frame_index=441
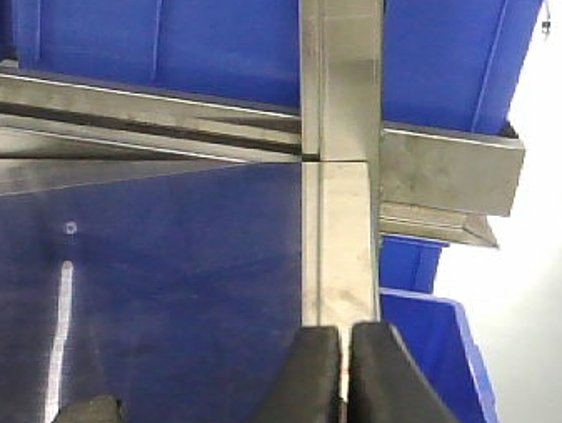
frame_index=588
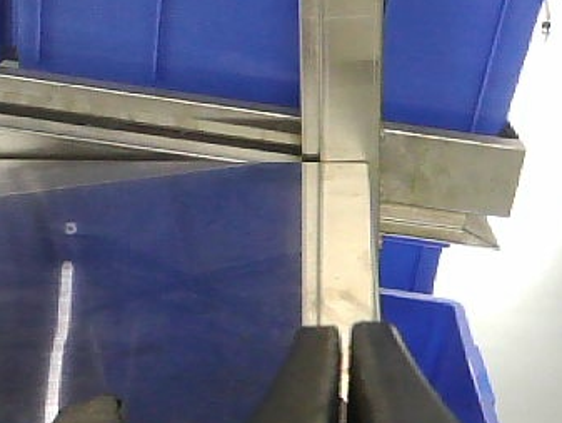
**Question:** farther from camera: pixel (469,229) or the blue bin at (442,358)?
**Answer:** The blue bin at (442,358) is the more distant one.

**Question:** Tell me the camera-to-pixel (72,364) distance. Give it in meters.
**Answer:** The depth is 0.417m.

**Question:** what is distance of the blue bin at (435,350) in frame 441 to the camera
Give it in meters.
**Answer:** 1.285m from the camera.

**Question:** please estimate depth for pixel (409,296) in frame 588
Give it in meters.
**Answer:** Close to 1.243m.

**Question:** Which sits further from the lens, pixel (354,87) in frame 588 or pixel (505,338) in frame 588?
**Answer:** Pixel (505,338) in frame 588 is farther.

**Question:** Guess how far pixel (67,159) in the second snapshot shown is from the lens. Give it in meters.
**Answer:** 0.672m.

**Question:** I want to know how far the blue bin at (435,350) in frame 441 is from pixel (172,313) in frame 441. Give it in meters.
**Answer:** It comes to 0.894m.

